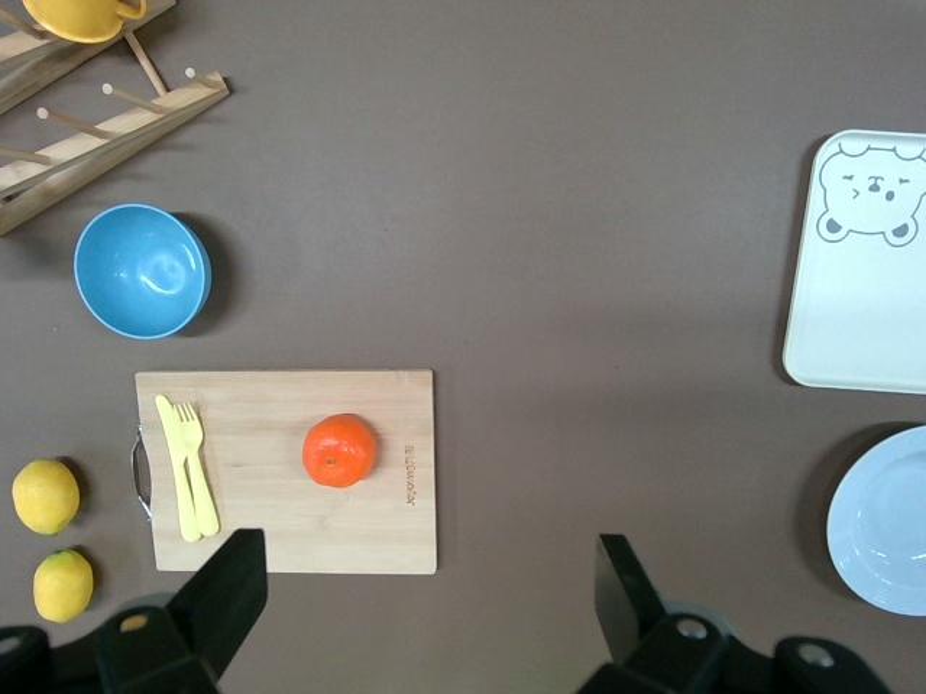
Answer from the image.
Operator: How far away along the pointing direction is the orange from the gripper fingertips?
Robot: 39.8 centimeters more.
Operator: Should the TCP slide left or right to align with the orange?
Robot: Left, that's it.
